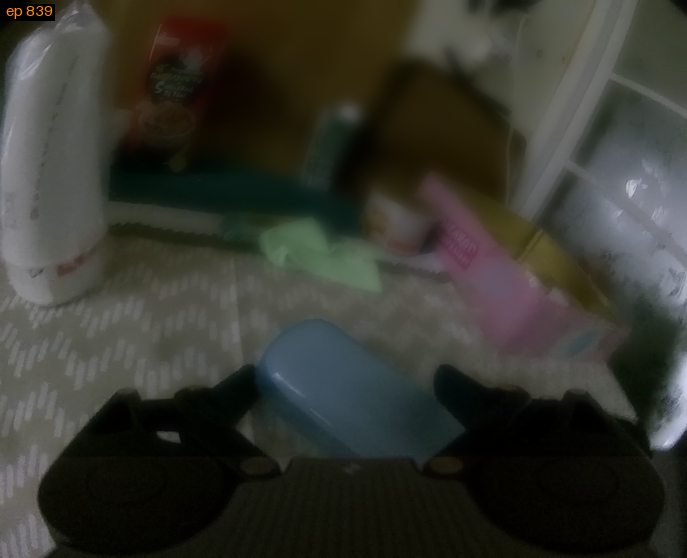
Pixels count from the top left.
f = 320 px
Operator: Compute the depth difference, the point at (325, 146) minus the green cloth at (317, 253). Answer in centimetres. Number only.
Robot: 14.9
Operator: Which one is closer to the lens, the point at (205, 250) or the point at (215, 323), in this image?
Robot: point at (215, 323)
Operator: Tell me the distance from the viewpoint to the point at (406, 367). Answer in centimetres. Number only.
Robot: 21.1
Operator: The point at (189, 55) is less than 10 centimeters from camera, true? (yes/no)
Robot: No
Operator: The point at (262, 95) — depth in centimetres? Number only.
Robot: 37.5
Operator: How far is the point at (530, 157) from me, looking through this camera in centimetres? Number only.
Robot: 59.3
